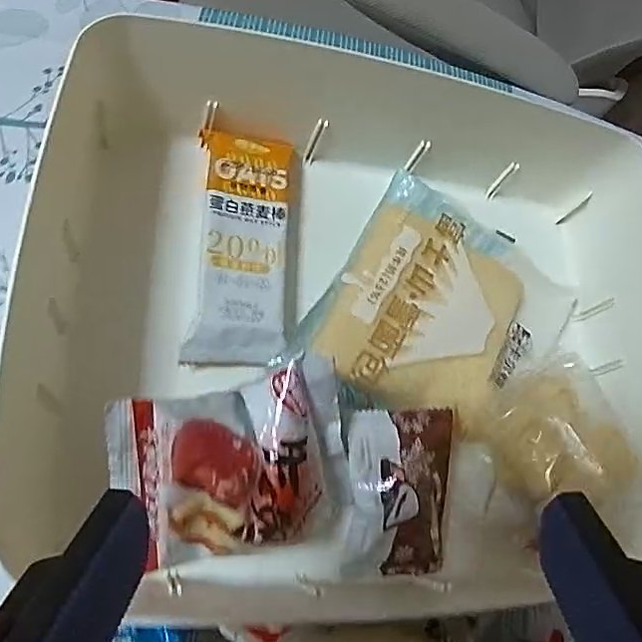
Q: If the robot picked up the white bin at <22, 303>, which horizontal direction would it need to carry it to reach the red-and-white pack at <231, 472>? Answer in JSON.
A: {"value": "right"}
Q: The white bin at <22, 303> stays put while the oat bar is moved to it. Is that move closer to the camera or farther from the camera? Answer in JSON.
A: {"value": "closer"}
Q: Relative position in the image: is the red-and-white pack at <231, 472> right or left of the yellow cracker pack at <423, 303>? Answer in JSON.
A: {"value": "left"}
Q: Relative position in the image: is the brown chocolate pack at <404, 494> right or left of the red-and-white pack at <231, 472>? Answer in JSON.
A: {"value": "right"}
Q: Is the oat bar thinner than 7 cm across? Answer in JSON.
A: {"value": true}
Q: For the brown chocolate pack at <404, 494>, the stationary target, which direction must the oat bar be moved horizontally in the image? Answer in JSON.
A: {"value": "right"}
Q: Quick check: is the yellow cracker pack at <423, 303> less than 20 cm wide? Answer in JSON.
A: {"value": true}
